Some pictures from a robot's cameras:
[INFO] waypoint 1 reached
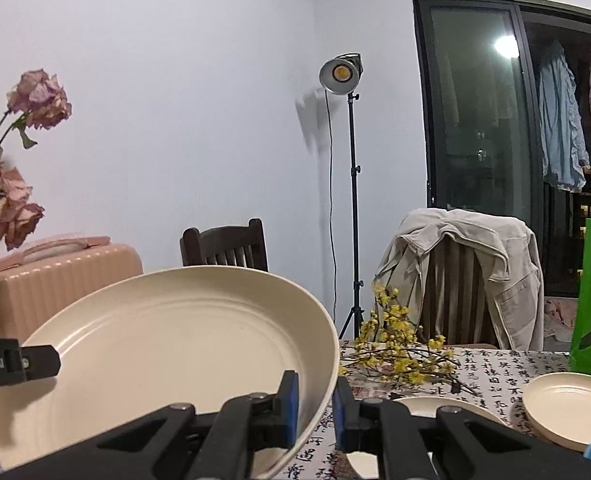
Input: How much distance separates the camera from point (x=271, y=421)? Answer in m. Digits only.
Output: 0.09
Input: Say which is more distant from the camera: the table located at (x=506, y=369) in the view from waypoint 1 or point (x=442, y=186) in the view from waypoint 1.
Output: point (x=442, y=186) in the view from waypoint 1
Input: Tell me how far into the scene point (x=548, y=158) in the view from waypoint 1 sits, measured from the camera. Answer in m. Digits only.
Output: 2.16
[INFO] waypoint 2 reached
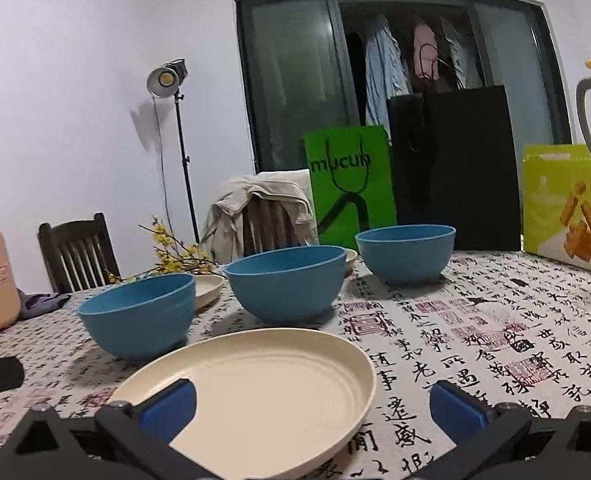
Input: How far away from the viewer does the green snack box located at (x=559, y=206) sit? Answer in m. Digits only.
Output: 0.49
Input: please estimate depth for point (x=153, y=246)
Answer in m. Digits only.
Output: 1.94
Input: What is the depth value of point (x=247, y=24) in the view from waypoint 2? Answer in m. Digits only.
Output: 2.17
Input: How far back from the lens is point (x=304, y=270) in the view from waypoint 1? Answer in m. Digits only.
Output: 1.79
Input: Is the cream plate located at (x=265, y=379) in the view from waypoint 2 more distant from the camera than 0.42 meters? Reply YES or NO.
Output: NO.
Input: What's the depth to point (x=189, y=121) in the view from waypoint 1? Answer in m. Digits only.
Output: 0.98
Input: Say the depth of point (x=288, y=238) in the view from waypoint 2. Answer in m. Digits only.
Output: 1.53
